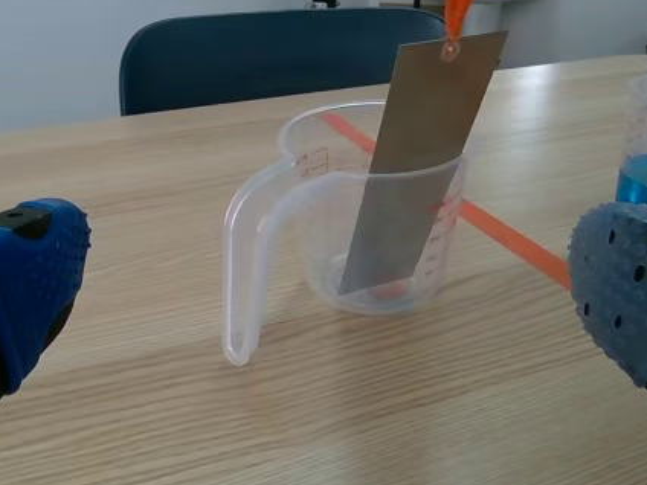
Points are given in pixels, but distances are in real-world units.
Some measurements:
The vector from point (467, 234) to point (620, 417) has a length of 15.9 cm.
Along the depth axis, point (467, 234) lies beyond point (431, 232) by 11.0 cm.
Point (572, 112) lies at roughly 62.5 cm from the camera.
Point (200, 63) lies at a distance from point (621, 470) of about 61.6 cm.
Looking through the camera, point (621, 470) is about 22.7 cm away.
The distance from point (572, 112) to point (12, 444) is 58.6 cm.
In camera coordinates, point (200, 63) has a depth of 70.3 cm.
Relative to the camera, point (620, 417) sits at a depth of 25.1 cm.
